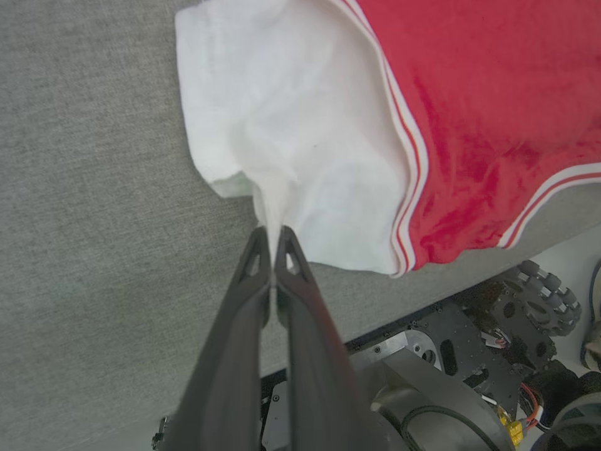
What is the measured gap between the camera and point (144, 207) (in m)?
0.12

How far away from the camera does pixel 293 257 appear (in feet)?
0.30

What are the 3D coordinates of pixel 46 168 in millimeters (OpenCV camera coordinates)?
(-97, -22, 103)

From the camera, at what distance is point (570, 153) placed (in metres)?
0.21

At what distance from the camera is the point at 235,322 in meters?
0.07

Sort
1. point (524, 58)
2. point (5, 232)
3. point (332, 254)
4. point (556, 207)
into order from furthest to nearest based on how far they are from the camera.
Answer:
point (556, 207) > point (524, 58) > point (332, 254) > point (5, 232)

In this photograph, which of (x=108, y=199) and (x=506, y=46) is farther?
(x=506, y=46)

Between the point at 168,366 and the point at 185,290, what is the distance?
0.04 meters

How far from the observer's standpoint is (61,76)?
0.10 m

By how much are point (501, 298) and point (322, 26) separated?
0.49 meters

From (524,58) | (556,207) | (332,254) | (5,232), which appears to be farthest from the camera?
(556,207)

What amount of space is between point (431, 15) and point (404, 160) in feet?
0.24

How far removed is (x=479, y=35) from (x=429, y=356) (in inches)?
17.07

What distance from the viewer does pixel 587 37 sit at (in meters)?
0.19

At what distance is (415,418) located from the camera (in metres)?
0.33

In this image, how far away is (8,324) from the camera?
10.8cm

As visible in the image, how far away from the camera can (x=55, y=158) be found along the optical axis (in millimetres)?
104

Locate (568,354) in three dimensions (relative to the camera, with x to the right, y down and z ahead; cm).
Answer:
(62.3, 30.0, 76.9)

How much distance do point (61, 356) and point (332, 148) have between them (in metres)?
0.15

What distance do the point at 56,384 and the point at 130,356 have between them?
0.03 meters

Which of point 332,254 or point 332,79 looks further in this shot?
point 332,254

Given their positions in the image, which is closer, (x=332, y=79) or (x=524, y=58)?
(x=332, y=79)

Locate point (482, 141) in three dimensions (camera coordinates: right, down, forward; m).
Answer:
(0.093, -0.043, 0.165)
